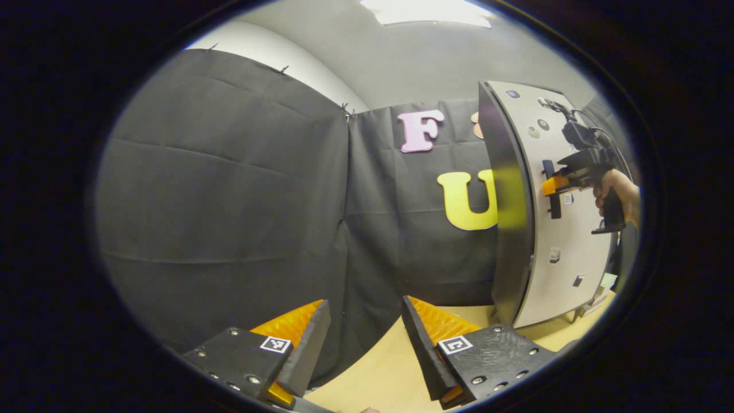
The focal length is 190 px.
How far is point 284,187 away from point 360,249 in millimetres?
496

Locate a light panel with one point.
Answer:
[427,11]

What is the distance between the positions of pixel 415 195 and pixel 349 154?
0.494m

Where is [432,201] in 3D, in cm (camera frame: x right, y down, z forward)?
(30.7, -4.6, 79.9)

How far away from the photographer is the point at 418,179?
849 millimetres

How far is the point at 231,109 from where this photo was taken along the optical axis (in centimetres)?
46.8

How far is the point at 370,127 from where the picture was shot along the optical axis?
3.376 feet

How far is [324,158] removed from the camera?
898mm

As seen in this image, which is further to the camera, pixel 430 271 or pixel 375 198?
pixel 375 198

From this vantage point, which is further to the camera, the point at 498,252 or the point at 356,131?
the point at 356,131

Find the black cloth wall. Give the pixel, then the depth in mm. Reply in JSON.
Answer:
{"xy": [229, 189], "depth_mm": 491}

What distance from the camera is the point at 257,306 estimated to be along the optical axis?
49.0 centimetres

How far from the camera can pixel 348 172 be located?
1009 mm

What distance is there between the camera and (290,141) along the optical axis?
726 millimetres

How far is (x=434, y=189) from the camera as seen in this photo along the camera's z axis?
0.805 metres

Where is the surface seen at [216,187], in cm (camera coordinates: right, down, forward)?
(-48.3, -8.4, 44.8)

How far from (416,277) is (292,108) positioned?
43.80 inches

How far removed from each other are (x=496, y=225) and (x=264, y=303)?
39.23 inches

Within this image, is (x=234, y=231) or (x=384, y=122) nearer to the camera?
(x=234, y=231)
